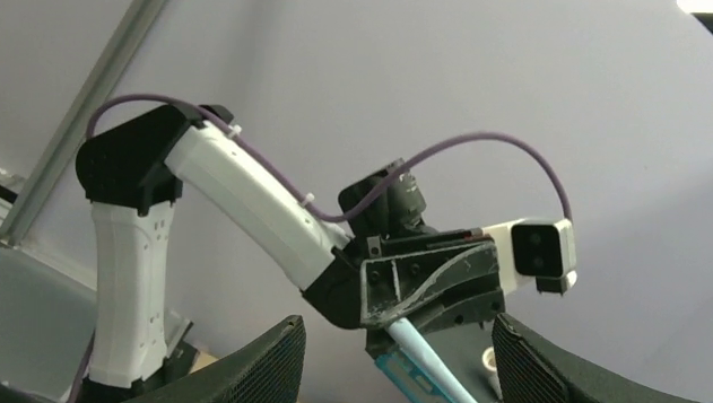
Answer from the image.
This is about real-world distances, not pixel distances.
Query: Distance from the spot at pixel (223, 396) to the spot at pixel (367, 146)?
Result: ~70.5 cm
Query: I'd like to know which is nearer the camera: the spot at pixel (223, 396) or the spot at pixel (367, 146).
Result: the spot at pixel (223, 396)
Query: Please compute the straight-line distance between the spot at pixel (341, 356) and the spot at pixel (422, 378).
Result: ~33.9 cm
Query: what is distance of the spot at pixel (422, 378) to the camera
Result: ~59.4 cm
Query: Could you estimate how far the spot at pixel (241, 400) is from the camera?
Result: ~8.5 cm
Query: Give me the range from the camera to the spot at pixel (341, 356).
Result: ~90.9 cm
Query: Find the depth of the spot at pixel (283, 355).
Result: ~11.4 cm
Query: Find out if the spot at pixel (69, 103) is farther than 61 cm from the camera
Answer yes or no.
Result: yes
